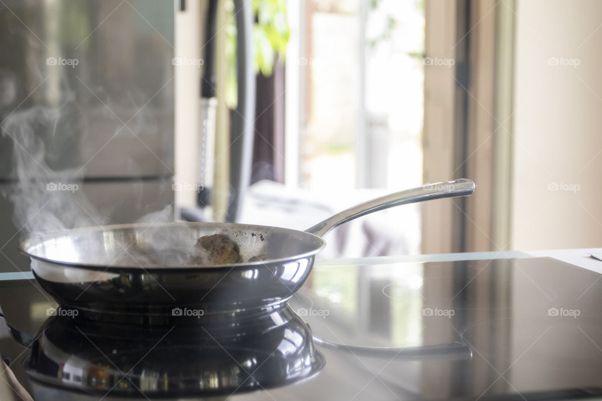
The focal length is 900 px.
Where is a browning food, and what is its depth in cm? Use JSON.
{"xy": [219, 251], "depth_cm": 82.5}
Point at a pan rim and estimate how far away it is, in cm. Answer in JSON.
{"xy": [162, 267], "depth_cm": 68.1}
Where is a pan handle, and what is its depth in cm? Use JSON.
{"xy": [397, 201], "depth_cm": 87.7}
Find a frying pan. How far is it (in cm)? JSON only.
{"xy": [185, 286], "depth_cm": 68.4}
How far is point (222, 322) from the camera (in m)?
0.731
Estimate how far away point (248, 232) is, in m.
0.854
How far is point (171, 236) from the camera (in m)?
0.858
